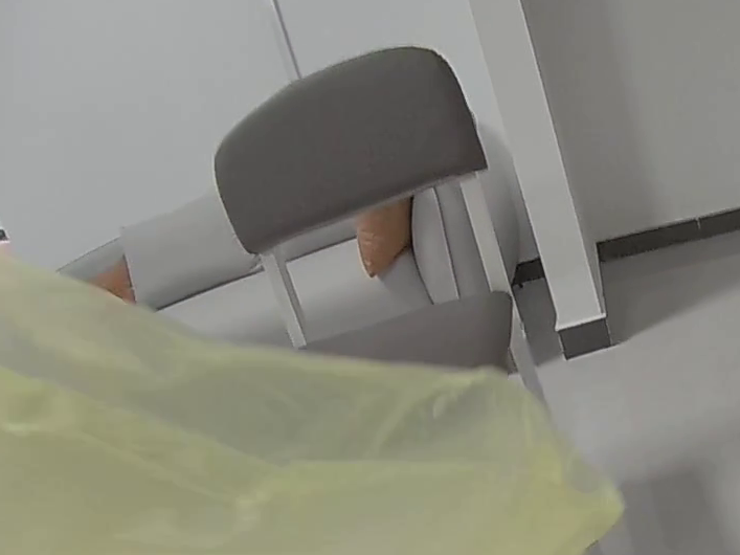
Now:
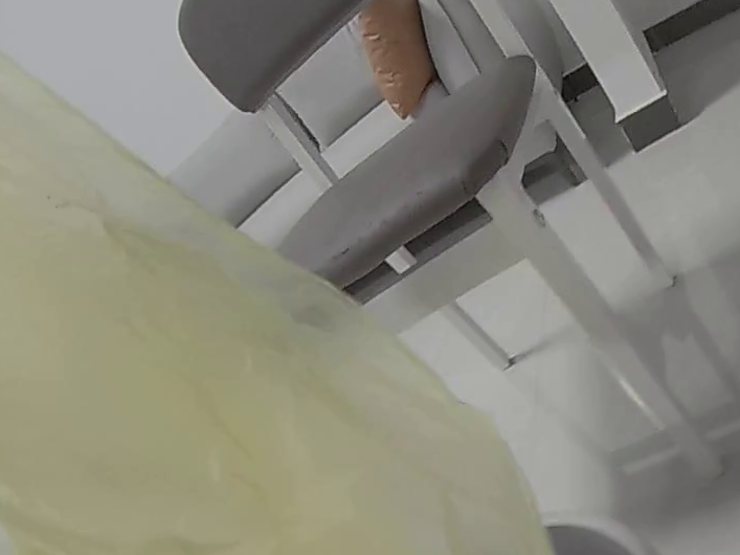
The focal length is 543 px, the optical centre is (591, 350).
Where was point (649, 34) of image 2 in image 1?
[601, 246]
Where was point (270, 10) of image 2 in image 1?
[300, 180]
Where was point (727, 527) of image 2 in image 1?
out of view
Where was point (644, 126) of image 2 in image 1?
[579, 338]
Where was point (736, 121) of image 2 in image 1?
[659, 355]
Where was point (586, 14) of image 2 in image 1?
[554, 231]
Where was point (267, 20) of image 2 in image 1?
[295, 186]
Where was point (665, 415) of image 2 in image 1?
out of view
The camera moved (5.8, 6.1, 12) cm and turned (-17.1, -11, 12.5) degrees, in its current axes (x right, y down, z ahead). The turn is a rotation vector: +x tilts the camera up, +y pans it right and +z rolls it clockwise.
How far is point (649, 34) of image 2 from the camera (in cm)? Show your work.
In image 1: (601, 246)
Lens distortion: too large to triangulate
Depth ≈ 172.2 cm
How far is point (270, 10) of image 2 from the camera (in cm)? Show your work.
In image 1: (300, 180)
Lens distortion: too large to triangulate
Depth ≈ 54.7 cm
